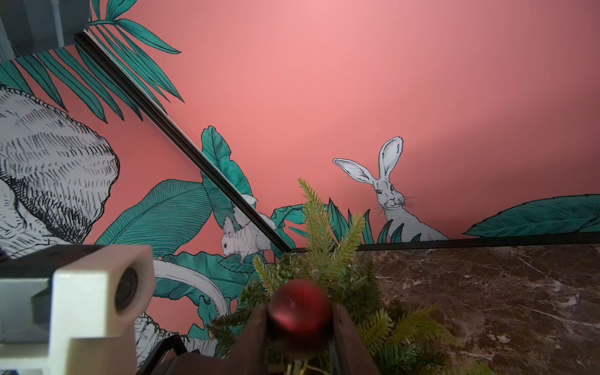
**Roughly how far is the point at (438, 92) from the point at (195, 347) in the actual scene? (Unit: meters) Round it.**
0.86 meters

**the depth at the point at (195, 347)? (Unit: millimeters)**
647 millimeters

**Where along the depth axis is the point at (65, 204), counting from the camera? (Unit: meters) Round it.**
0.51 meters

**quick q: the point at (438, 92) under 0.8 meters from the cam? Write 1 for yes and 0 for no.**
1

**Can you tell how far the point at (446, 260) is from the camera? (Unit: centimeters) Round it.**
47 centimeters

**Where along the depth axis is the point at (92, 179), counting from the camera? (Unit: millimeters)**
556 millimeters

